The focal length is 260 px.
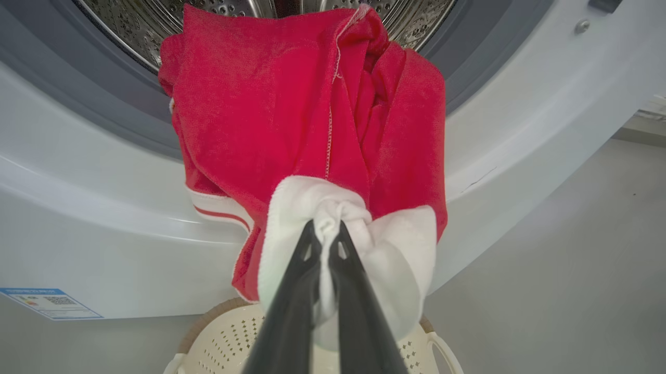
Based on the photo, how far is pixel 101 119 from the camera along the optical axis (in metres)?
0.17

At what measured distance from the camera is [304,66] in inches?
7.49

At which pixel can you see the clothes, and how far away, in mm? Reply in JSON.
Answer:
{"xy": [291, 114], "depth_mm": 185}

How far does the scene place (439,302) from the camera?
54.2 cm

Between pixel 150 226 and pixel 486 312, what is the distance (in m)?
0.63

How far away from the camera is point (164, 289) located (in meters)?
0.33

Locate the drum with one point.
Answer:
(135,21)

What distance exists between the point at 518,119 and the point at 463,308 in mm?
464

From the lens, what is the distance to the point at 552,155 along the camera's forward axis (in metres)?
0.23

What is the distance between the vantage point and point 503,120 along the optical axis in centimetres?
21.6

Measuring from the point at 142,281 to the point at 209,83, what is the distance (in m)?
0.27

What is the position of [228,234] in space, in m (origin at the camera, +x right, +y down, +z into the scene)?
(-0.110, 0.034, 0.267)

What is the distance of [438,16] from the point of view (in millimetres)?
198

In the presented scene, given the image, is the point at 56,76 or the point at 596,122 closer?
the point at 56,76

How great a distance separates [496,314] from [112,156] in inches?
27.65

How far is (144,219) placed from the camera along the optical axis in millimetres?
238

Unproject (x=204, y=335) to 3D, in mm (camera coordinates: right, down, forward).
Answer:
(-163, 170, 318)
